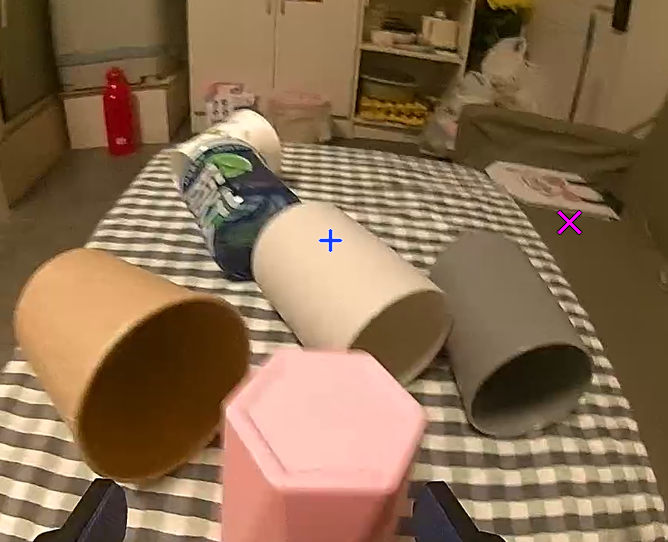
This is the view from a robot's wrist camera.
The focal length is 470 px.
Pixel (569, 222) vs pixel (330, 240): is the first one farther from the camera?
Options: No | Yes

Yes

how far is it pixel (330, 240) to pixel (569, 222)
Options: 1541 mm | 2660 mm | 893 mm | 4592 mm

893 mm

